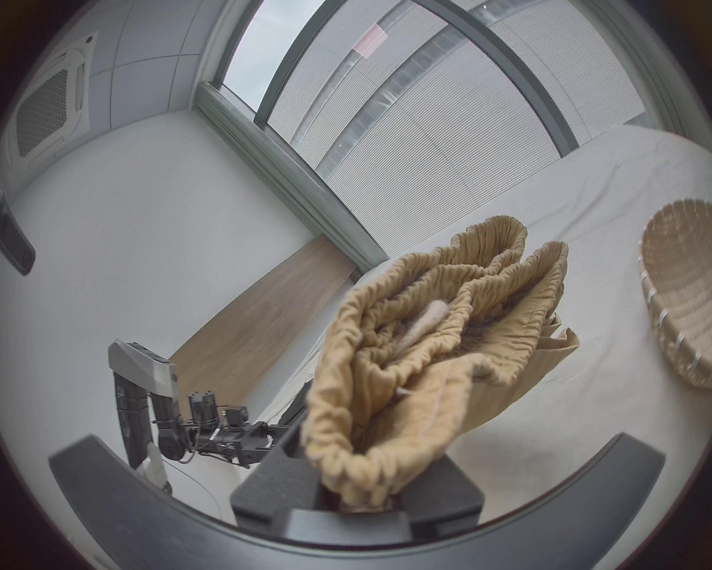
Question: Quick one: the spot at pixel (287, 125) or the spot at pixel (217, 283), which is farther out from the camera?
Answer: The spot at pixel (287, 125), I'd say.

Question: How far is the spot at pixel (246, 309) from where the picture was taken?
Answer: About 94.9 centimeters from the camera.

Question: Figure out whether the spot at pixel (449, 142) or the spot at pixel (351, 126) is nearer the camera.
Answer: That's the spot at pixel (449, 142).

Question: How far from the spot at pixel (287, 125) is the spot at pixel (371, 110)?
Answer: I get 70.9 centimeters.

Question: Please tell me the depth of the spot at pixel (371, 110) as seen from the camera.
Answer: It's roughly 91.5 centimeters from the lens.

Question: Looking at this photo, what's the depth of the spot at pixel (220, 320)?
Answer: Its depth is about 84.9 centimeters.

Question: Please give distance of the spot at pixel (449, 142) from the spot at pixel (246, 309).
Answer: About 144.6 centimeters apart.

